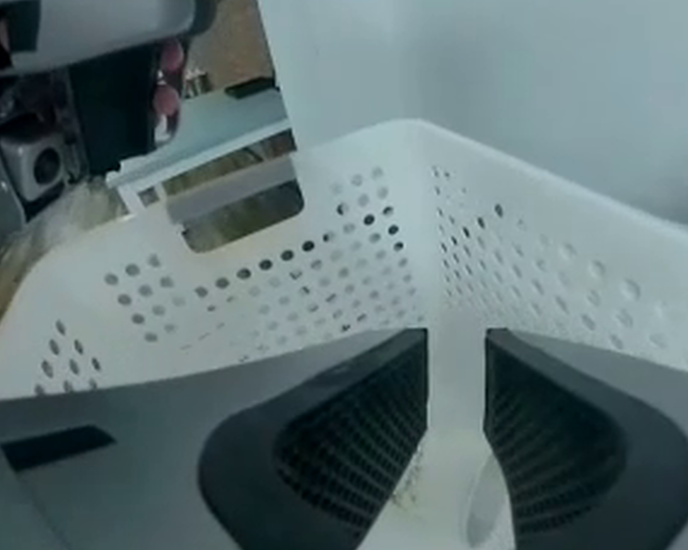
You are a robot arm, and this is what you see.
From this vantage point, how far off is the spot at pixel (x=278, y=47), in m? 0.987 meters
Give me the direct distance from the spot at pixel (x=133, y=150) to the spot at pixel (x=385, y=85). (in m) 0.847 meters
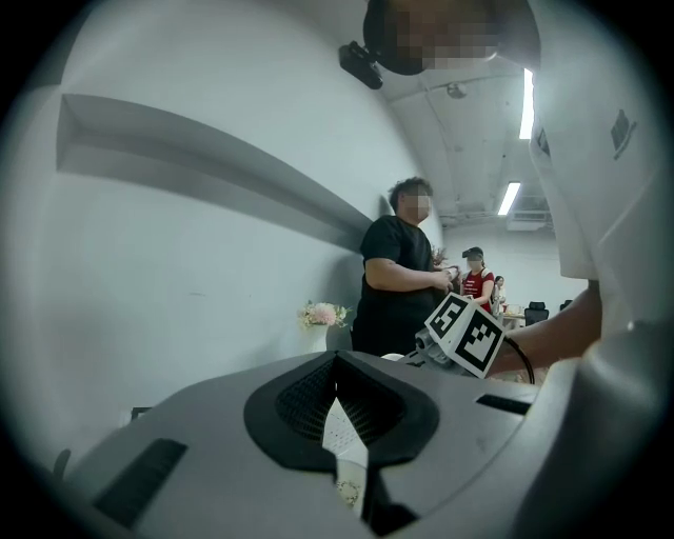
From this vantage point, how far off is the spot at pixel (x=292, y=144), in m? 0.462 meters
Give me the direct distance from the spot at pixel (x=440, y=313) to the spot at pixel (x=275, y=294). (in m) 0.580 meters
